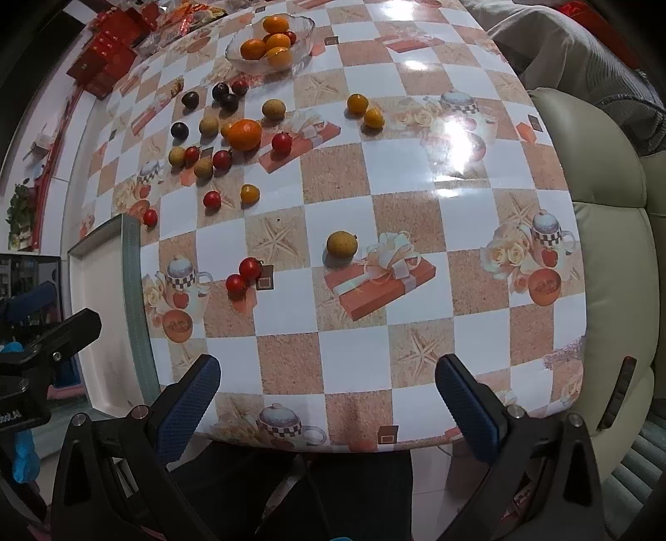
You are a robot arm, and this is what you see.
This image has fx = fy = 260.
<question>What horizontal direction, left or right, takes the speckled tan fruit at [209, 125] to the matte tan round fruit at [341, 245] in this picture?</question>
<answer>right</answer>
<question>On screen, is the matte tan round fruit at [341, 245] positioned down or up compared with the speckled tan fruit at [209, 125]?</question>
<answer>down</answer>
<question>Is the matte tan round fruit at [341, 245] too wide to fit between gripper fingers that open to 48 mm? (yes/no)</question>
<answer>No</answer>
